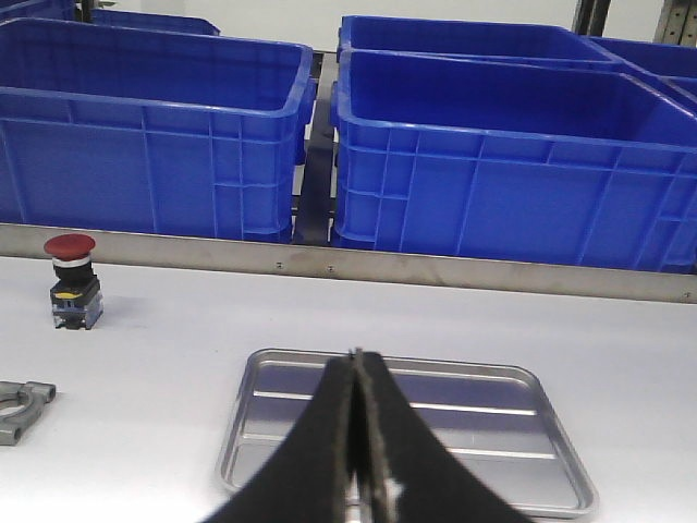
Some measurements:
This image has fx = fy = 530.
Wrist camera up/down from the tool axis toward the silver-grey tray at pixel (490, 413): down
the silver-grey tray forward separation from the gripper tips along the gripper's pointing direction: 241 millimetres
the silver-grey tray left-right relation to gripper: right
